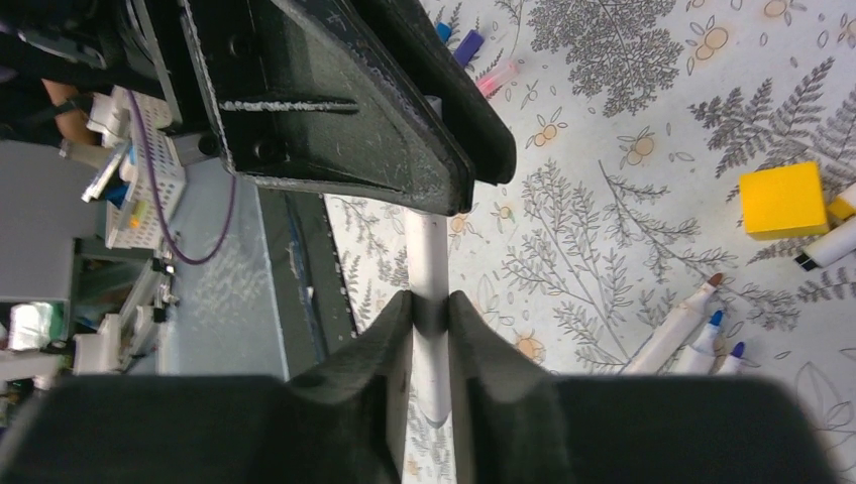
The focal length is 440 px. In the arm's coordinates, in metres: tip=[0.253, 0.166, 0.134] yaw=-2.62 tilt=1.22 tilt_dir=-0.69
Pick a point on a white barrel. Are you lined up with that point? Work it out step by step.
White barrel: pixel (428, 247)
Where the gripper would land if lowered straight down: (597, 312)
Error right in the picture ≈ 0.013 m, ignoring height (the point only appears left of the landing spot because of the viewpoint)
Error up in the picture ≈ 0.015 m
Picture right, in the arm's axes = (cos(yaw), sin(yaw)) = (cos(-2.62), sin(-2.62)) = (-0.867, -0.498)
Picture up, in the arm's axes = (-sin(yaw), cos(yaw)) = (0.498, -0.867)
Move = error right * picture right + error up * picture up = 0.013 * (-0.867, -0.498) + 0.015 * (0.498, -0.867) = (-0.004, -0.019) m
Target = tip + move = (0.253, 0.166) + (-0.004, -0.019) = (0.249, 0.147) m
Length of the move = sqrt((-0.004)^2 + (-0.019)^2) = 0.019 m
Lined up (within 0.02 m)? 0.019 < 0.02, so yes
